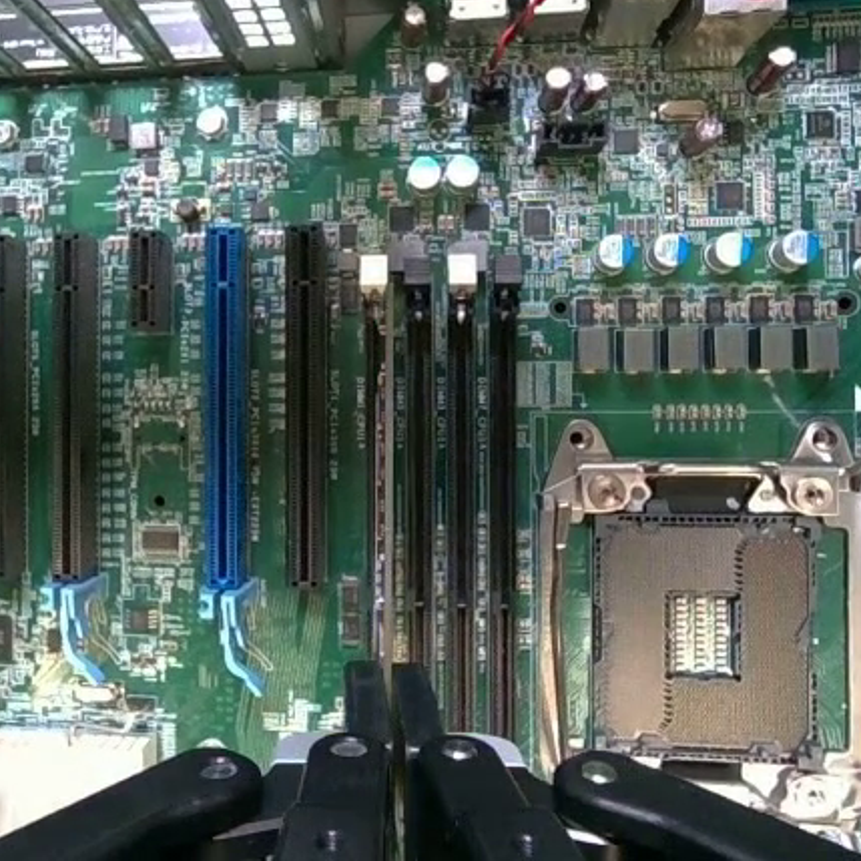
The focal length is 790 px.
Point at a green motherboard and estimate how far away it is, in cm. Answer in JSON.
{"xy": [147, 502], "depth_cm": 21.0}
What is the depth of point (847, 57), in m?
0.19
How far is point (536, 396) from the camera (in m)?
0.20
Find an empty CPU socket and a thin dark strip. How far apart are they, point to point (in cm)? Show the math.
Empty CPU socket: at (697, 631), depth ~ 19.0 cm
Thin dark strip: at (380, 480), depth ~ 19.7 cm
Offset across the image ~ 8.4 cm
Depth offset = 19.7 - 19.0 = 0.7 cm
Distance = sqrt(offset across the image**2 + depth offset**2) = sqrt(8.4**2 + 0.7**2) = 8.4 cm
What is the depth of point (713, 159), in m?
0.19
